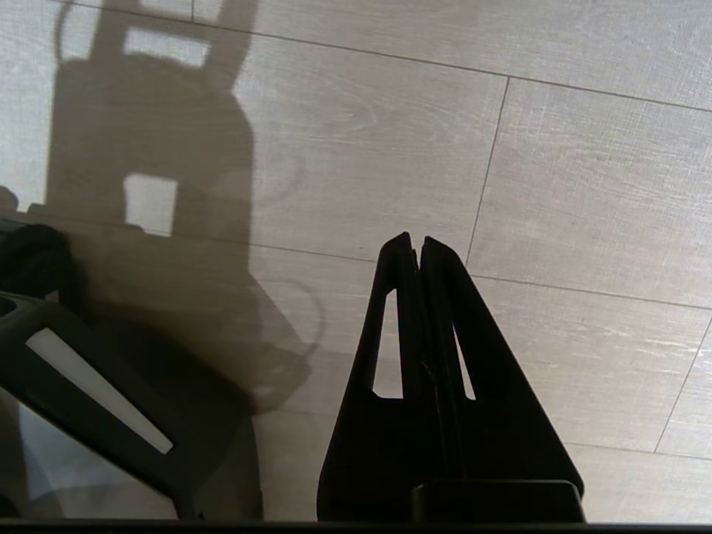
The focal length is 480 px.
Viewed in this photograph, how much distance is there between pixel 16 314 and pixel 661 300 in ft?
1.864

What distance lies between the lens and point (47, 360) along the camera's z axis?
294 mm

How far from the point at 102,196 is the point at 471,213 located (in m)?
0.366

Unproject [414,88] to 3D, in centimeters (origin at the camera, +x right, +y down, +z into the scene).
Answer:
(5.4, -16.3, 43.4)

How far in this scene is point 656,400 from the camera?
53.0cm

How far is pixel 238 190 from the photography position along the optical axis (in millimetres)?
475

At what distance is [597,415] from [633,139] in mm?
313

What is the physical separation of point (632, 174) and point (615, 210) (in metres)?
0.037

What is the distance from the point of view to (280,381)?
0.548 metres

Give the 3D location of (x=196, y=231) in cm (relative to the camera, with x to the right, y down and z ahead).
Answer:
(-16.1, -3.6, 49.1)

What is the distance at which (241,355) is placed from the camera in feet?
1.766

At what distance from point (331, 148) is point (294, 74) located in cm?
7.3

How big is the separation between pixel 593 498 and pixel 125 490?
1.826ft

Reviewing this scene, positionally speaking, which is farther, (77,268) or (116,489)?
(77,268)

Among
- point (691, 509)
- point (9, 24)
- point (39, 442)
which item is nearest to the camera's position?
point (39, 442)

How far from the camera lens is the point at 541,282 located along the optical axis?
49.2cm

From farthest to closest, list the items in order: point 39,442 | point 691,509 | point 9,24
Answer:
point 691,509 → point 9,24 → point 39,442

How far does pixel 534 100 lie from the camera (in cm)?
43.2

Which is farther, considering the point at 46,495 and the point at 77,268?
the point at 77,268

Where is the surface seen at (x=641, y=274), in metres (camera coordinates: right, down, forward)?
(0.298, 0.007, 0.480)

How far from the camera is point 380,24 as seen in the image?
1.370ft

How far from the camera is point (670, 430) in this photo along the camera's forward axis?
544 millimetres

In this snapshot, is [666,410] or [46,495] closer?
[46,495]
